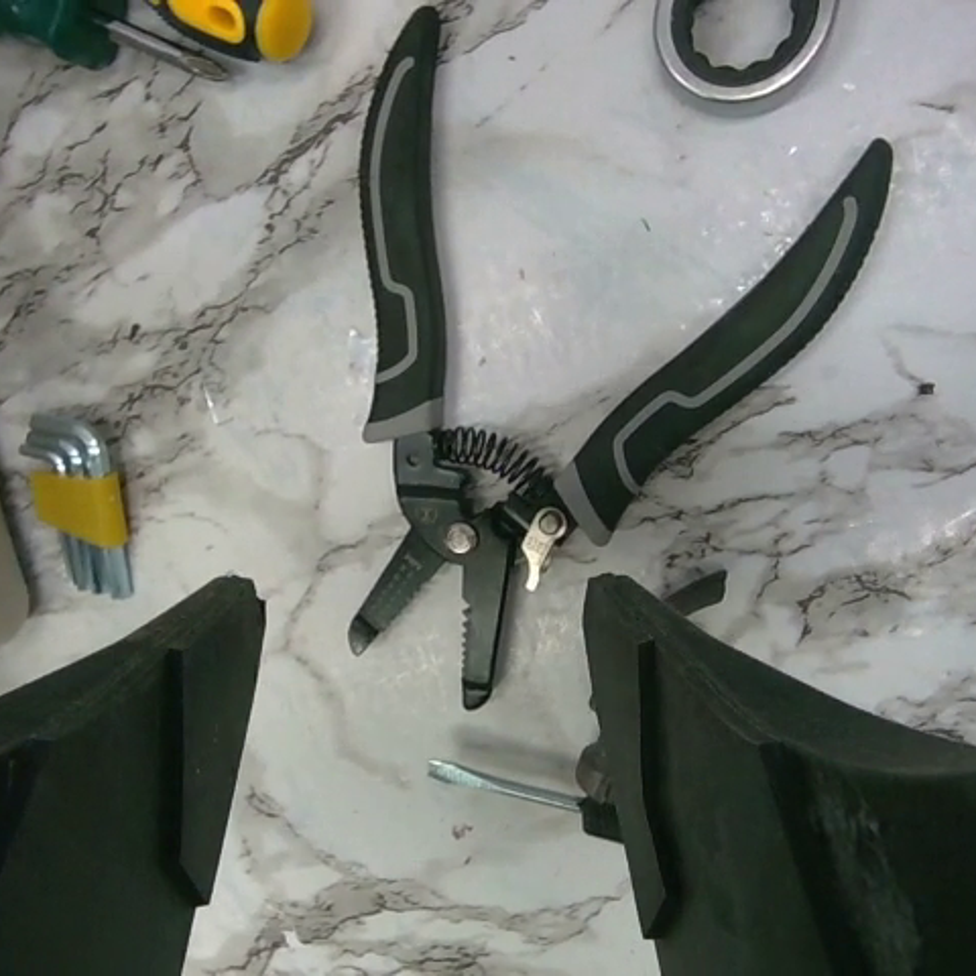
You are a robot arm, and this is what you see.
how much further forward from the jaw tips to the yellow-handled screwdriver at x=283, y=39 around 12.5 centimeters
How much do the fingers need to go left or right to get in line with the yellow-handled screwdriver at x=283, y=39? 3.4 centimeters left
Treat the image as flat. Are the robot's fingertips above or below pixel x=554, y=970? above
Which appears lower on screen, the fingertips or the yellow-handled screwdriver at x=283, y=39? the fingertips
